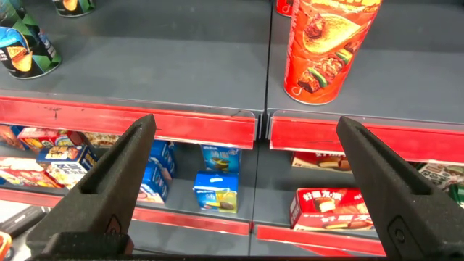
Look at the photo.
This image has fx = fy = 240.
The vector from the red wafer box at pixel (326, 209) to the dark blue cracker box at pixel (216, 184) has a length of 23.3 centimetres.
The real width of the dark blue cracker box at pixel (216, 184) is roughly 9.3 centimetres.
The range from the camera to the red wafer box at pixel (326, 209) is 48.6 centimetres.
